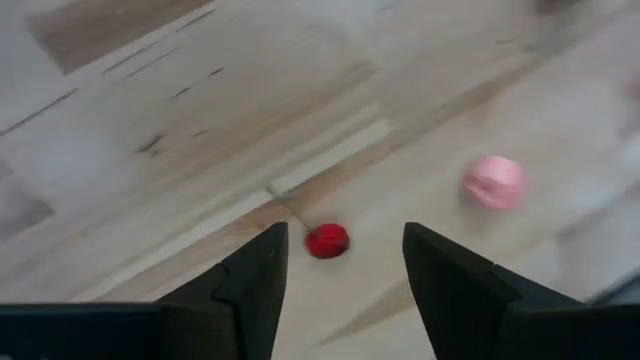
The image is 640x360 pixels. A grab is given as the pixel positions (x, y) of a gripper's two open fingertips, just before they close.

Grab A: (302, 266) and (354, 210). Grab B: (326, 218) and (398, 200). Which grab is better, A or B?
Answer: A

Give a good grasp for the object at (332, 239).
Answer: [[288, 256], [358, 216]]

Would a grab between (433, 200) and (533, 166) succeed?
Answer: Yes

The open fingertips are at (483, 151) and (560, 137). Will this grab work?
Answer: No

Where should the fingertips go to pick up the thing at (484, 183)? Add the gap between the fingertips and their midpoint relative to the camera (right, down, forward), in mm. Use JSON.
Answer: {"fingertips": [[481, 135], [486, 215]], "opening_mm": 54, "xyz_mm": [96, -3, 190]}

